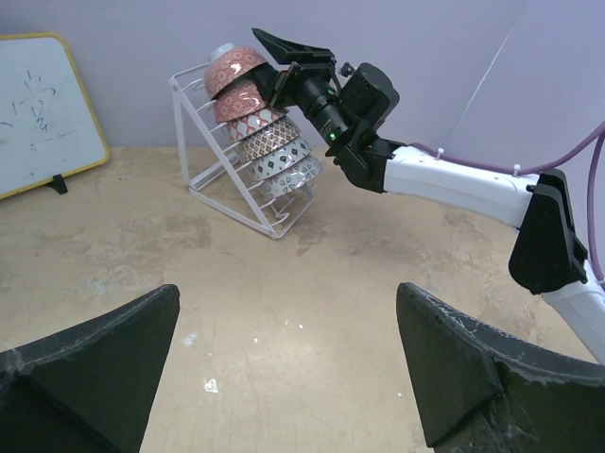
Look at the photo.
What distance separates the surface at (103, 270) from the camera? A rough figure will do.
52 centimetres
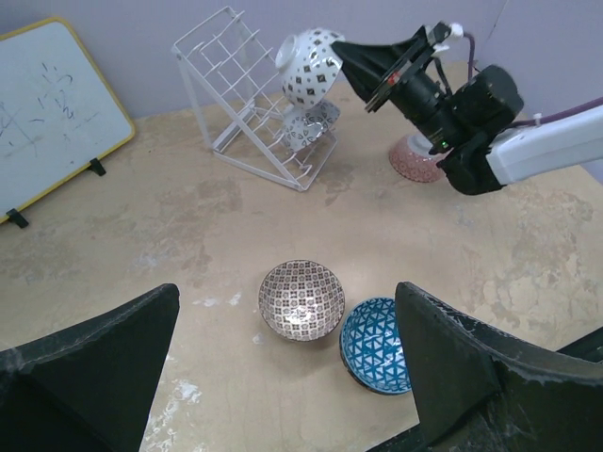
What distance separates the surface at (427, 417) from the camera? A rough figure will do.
11 centimetres
